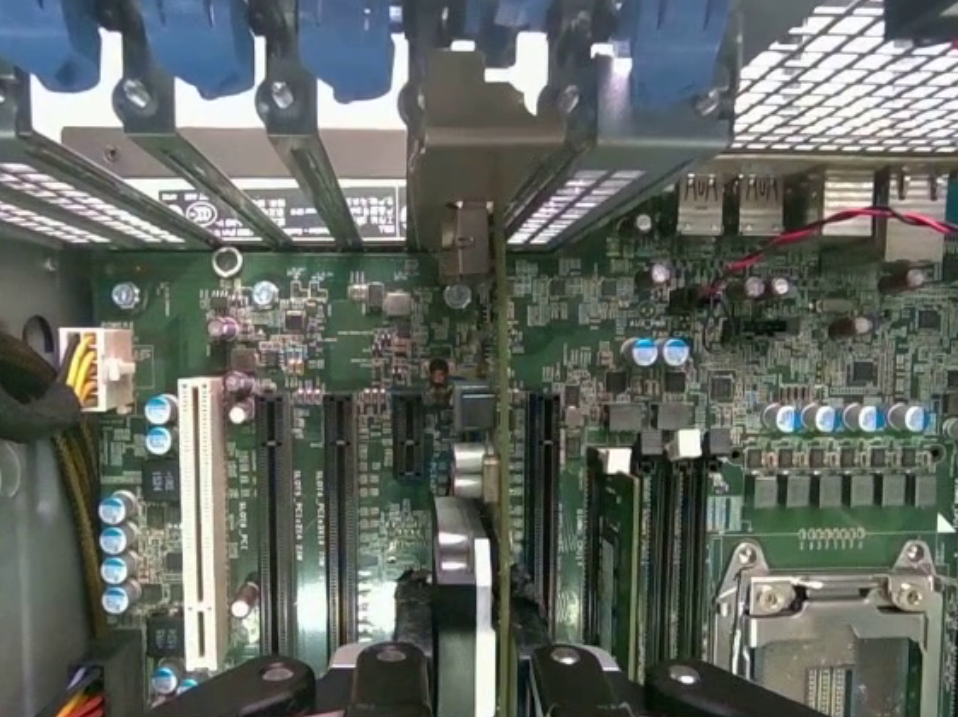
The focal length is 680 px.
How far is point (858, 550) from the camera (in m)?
0.215
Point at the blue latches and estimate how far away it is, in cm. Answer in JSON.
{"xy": [192, 26], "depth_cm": 8.1}
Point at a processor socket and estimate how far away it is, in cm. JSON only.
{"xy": [834, 634], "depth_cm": 21.4}
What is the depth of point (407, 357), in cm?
20.7
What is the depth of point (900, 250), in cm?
18.1
